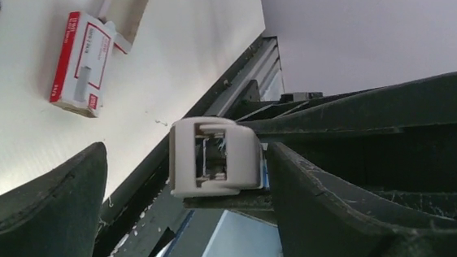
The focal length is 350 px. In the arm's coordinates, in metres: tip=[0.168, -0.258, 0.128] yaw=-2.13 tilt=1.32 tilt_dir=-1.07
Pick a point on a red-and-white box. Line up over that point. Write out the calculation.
Red-and-white box: pixel (89, 36)
Where the gripper would land: (186, 149)
Offset right in the image ≈ 0.045 m, after correcting for the viewing angle (in raw pixels, the point is left of the landing spot)
Offset up in the image ≈ 0.080 m
Image right, in the arm's axes = (cos(yaw), sin(yaw)) = (cos(-2.13), sin(-2.13)) = (-0.531, -0.848)
Image up, in the arm's axes = (-sin(yaw), cos(yaw)) = (0.848, -0.531)
Move = offset right × image right + offset up × image up = 0.045 × (-0.531, -0.848) + 0.080 × (0.848, -0.531) = (0.044, -0.081) m
Goal = tip + move = (0.168, -0.258) + (0.044, -0.081) = (0.212, -0.339) m
Length of the move = √(0.044² + (-0.081)²) = 0.092 m
Lined up before the move (within 0.02 m)? 0.092 ≥ 0.02, so no
